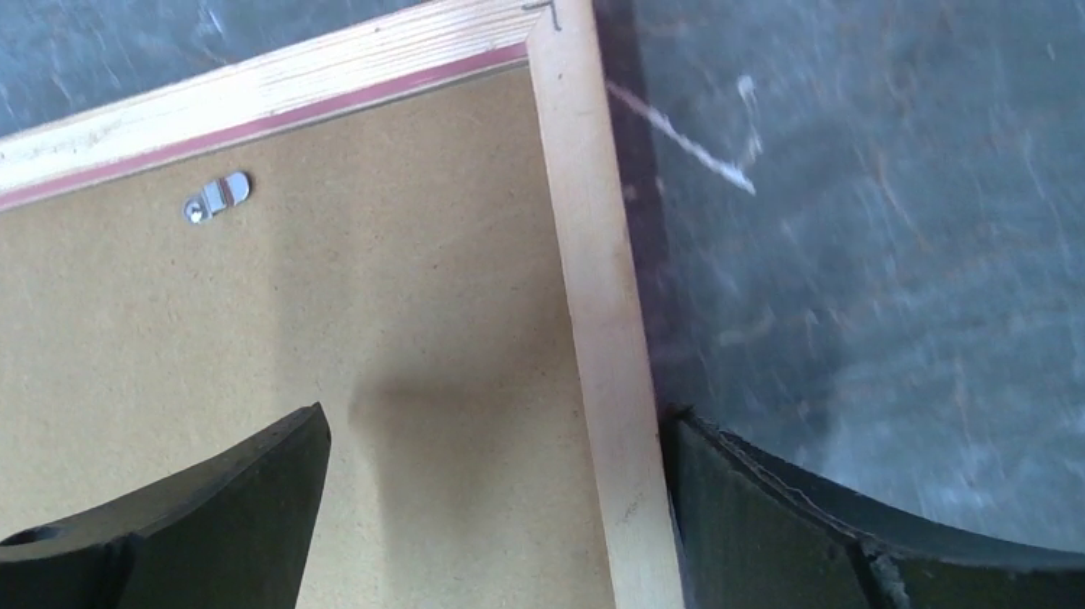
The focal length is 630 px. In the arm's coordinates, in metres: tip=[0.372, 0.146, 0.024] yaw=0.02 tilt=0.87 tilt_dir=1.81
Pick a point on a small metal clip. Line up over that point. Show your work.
Small metal clip: pixel (223, 194)
Spot straight below the gripper: (503, 413)
Error right in the picture ≈ -0.080 m
Error up in the picture ≈ 0.060 m
Picture right, in the arm's axes = (cos(yaw), sin(yaw)) = (cos(0.02), sin(0.02)) = (1.000, 0.020)
Picture up, in the arm's axes = (-sin(yaw), cos(yaw)) = (-0.020, 1.000)
Move = error right · picture right + error up · picture up = -0.080 · (1.000, 0.020) + 0.060 · (-0.020, 1.000) = (-0.081, 0.058) m
New position = tip + move = (0.372, 0.146) + (-0.081, 0.058) = (0.291, 0.204) m
Length of the move = √((-0.081)² + 0.058²) = 0.100 m
Lined up to begin with (within 0.02 m)? 0.100 ≥ 0.02, so no
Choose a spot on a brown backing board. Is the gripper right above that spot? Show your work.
Brown backing board: pixel (116, 333)
Spot straight below the gripper: (503, 413)
Error right in the picture ≈ -0.118 m
Error up in the picture ≈ 0.020 m
Picture right, in the arm's axes = (cos(yaw), sin(yaw)) = (cos(0.02), sin(0.02)) = (1.000, 0.020)
Picture up, in the arm's axes = (-sin(yaw), cos(yaw)) = (-0.020, 1.000)
Move = error right · picture right + error up · picture up = -0.118 · (1.000, 0.020) + 0.020 · (-0.020, 1.000) = (-0.118, 0.018) m
New position = tip + move = (0.372, 0.146) + (-0.118, 0.018) = (0.254, 0.164) m
Length of the move = √((-0.118)² + 0.018²) = 0.119 m
Lined up (within 0.02 m)? 0.119 ≥ 0.02, so no
